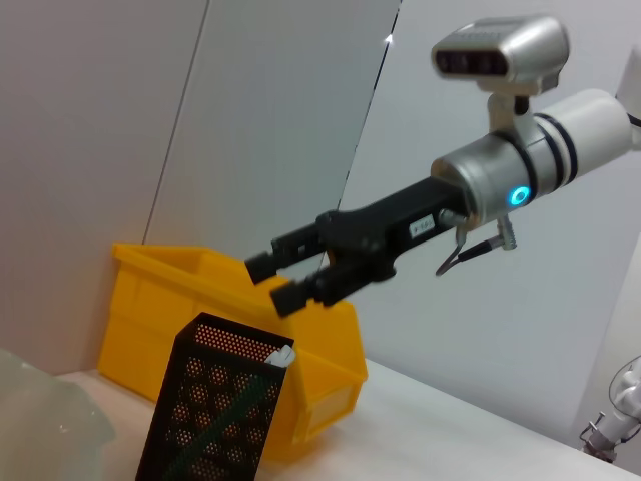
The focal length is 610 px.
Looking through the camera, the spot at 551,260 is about 82.2 centimeters away.
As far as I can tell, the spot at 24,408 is 38.1 centimeters from the camera.
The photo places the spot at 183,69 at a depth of 54.5 centimeters.
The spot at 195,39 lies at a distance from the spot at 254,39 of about 9.0 centimeters.
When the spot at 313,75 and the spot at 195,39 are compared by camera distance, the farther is the spot at 313,75.
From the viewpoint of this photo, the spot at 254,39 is 62.1 centimeters away.
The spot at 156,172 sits 55.9 centimeters from the camera.
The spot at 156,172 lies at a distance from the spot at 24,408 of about 24.6 centimeters.
